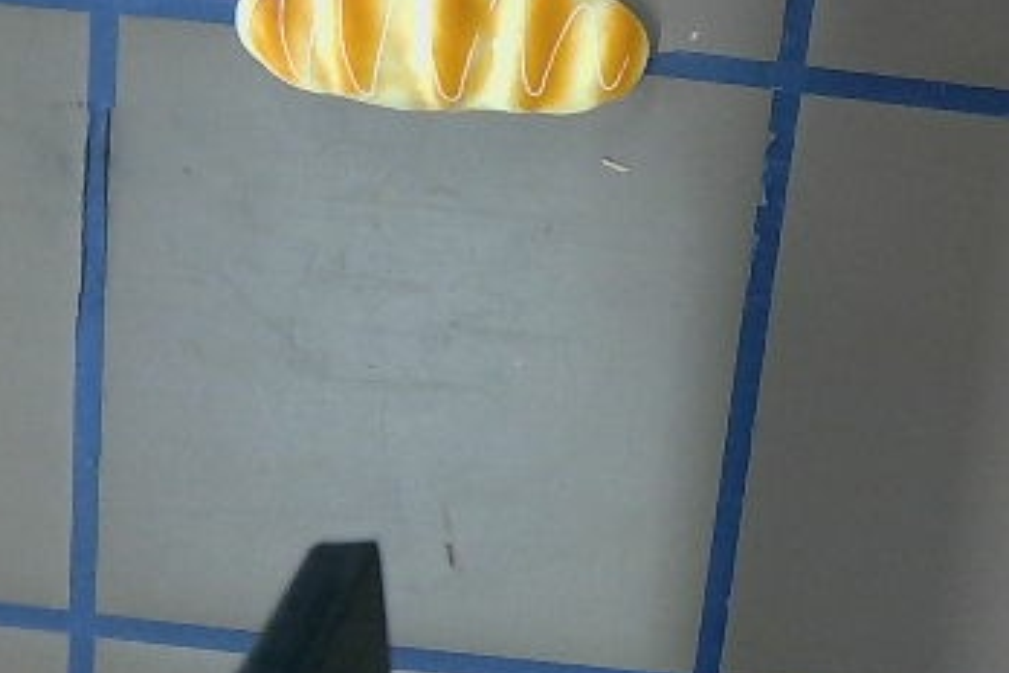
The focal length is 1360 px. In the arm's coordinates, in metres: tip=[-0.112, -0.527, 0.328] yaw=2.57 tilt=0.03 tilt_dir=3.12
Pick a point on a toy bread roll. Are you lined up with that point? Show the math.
Toy bread roll: pixel (445, 27)
Where the gripper would land: (720, 176)
Offset right in the image ≈ -0.089 m
Offset up in the image ≈ 0.056 m
Image right, in the arm's axes = (cos(yaw), sin(yaw)) = (cos(2.57), sin(2.57)) = (-0.841, 0.541)
Image up, in the arm's axes = (-sin(yaw), cos(yaw)) = (-0.541, -0.841)
Move = offset right * image right + offset up * image up = -0.089 * (-0.841, 0.541) + 0.056 * (-0.541, -0.841) = (0.045, -0.095) m
New position = tip + move = (-0.112, -0.527) + (0.045, -0.095) = (-0.067, -0.622) m
Length of the move = sqrt(0.045^2 + (-0.095)^2) = 0.105 m
Lined up (within 0.02 m)? 0.105 >= 0.02, so no
